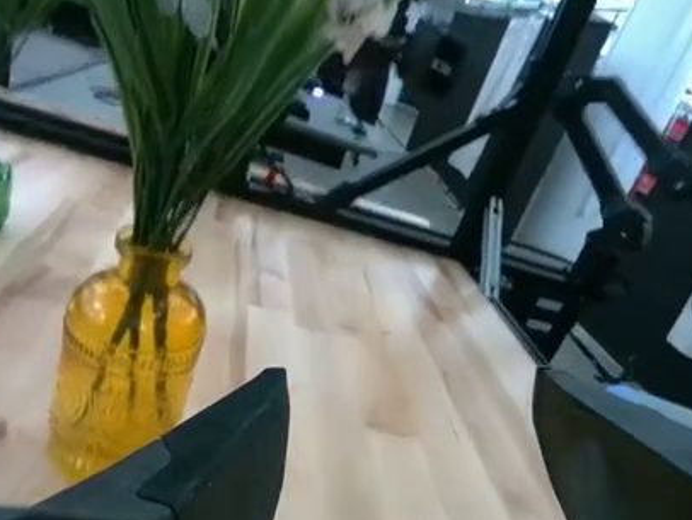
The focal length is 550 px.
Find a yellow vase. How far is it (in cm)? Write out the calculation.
Pixel: (135, 316)
Opposite edges: (64, 344), (192, 379)
Apparent size = sqrt((192 - 64)**2 + (379 - 344)**2) = 133 px
Physical size ~ 6.1 cm
Depth = focal length * physical size / apparent size = 550 * 6.1 / 133 = 25.2 cm
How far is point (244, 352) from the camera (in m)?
0.427
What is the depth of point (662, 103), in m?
3.544
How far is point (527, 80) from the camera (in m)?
0.730
